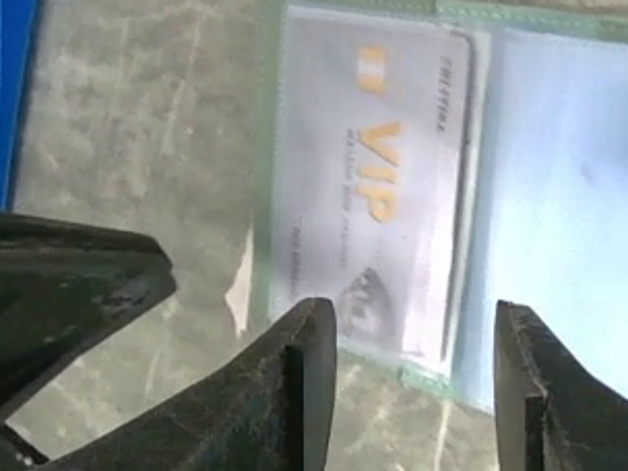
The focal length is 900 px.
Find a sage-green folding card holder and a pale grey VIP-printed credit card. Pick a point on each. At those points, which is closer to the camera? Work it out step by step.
Sage-green folding card holder: at (587, 166), depth ≈ 19.7 cm
Pale grey VIP-printed credit card: at (374, 71), depth ≈ 22.8 cm
Depths: 19.7 < 22.8
Closer: sage-green folding card holder
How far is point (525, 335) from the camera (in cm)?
12.2
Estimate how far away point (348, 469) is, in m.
0.27
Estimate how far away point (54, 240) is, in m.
0.21
